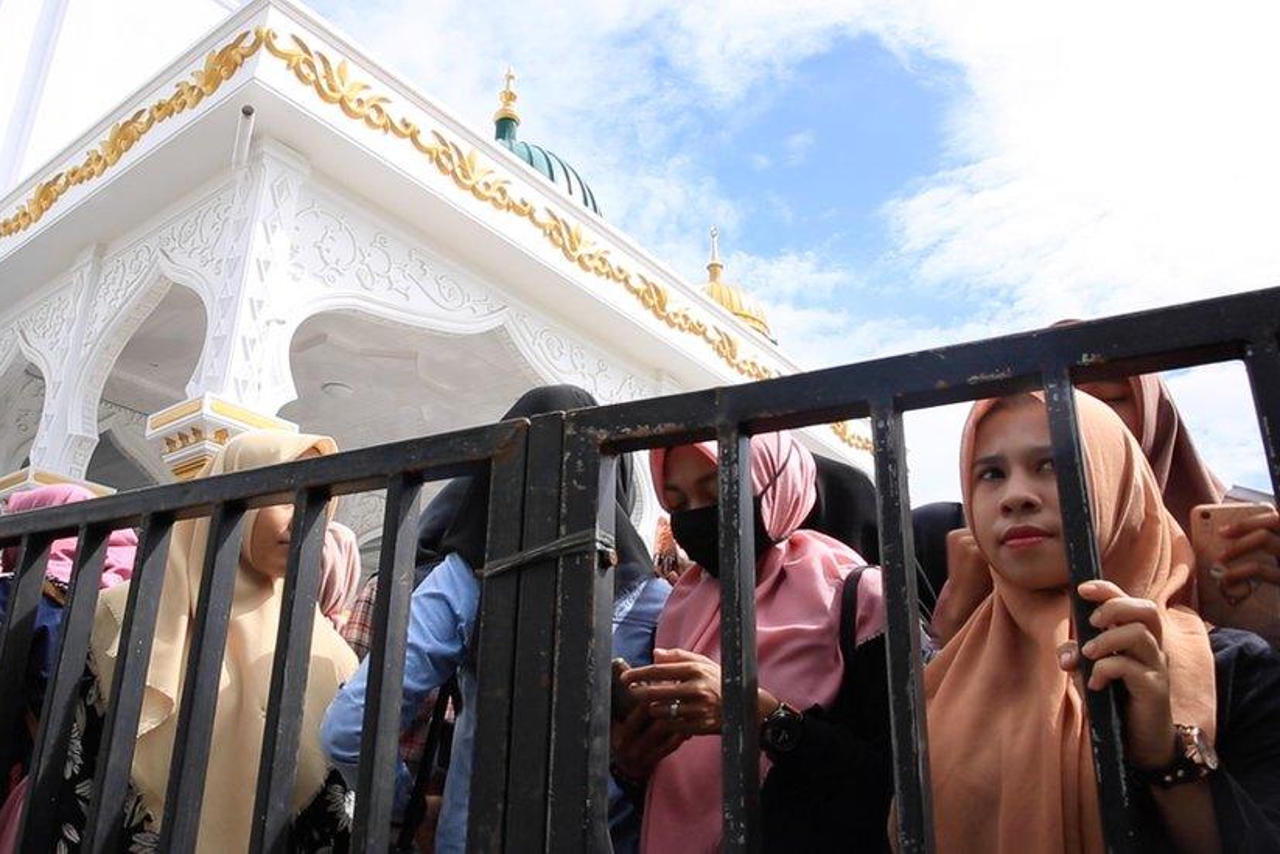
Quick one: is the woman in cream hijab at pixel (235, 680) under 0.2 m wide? Nope.
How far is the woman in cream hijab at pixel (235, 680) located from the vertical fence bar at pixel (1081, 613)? 1.38 m.
